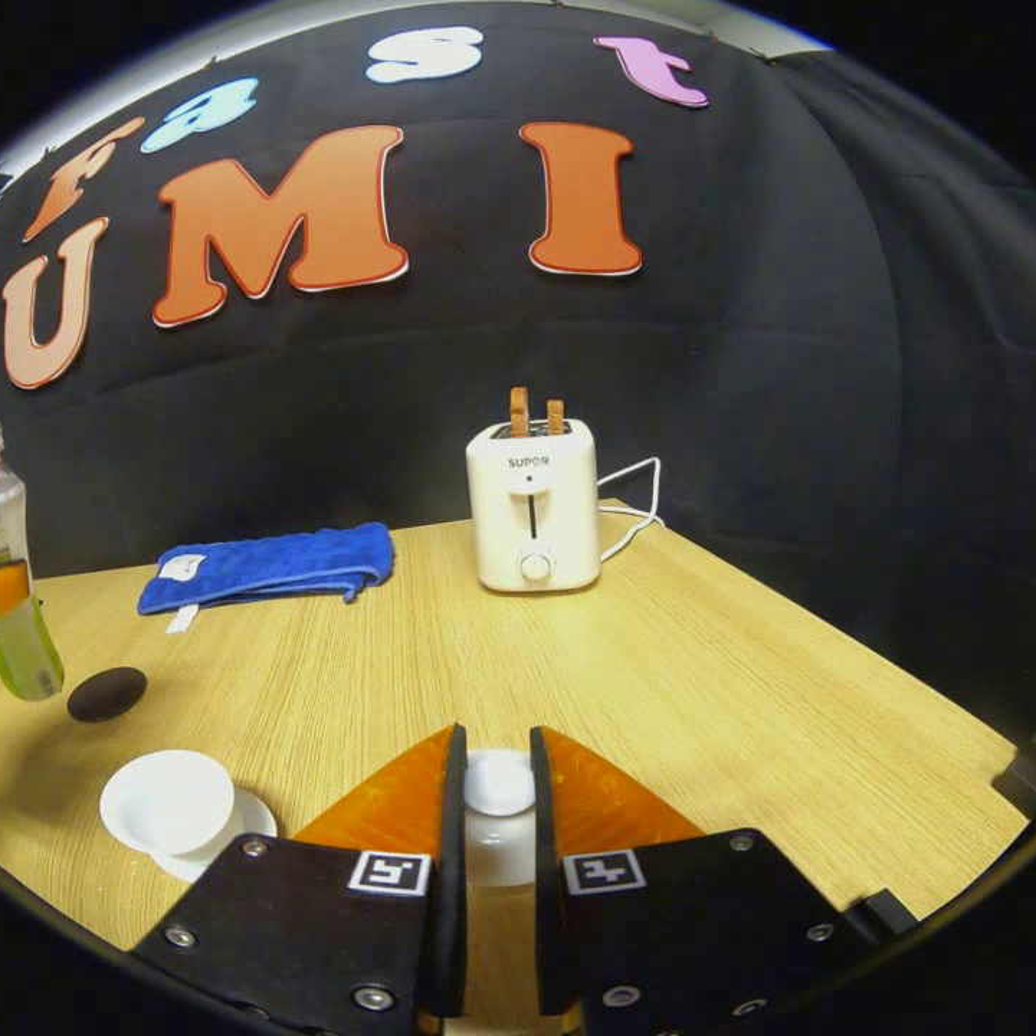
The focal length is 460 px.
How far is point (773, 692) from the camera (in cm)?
25.2
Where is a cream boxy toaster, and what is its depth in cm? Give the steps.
Pixel: (528, 469)
Edge pixels: (471, 503), (596, 495)
Size in pixels = √((596 - 471)² + (503 - 495)²) = 125 px
Physical size ≈ 12.2 cm
Distance = focal length · physical size / size in pixels = 460 · 12.2 / 125 = 44.9 cm
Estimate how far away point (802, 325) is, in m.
0.478
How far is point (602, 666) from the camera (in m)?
0.328
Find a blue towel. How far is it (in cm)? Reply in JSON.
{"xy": [337, 559], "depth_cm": 56.3}
